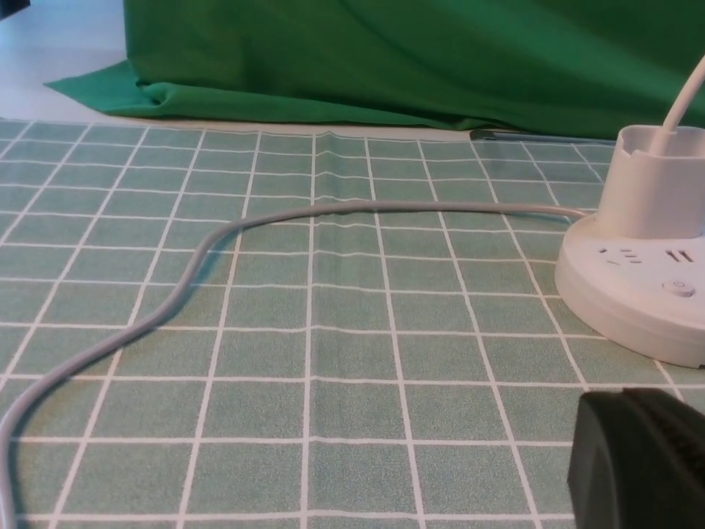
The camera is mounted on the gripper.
**Question:** Along the viewing direction, how far away is point (x=321, y=401), in cm?
**Answer:** Roughly 32.3 centimetres from the viewpoint.

**Question:** Please report the distance between the lens and point (x=382, y=238). (Unit: cm)
**Answer:** It's roughly 45.7 centimetres from the lens.

**Question:** Give me the depth of point (x=67, y=426). (Unit: cm)
**Answer:** Roughly 30.5 centimetres from the viewpoint.

**Question:** How far does the camera sit from point (x=686, y=449), in cm?
**Answer:** Looks like 9.5 centimetres.

**Question:** point (x=326, y=249) or point (x=103, y=113) nearer to camera
**Answer:** Should be point (x=326, y=249).

**Question:** Using depth, how far is point (x=326, y=249) from point (x=321, y=401), in cm?
**Answer:** They're about 13.9 centimetres apart.

**Question:** What is the direct line distance between point (x=103, y=113) and point (x=67, y=426), in cm?
**Answer:** I'd say 39.3 centimetres.

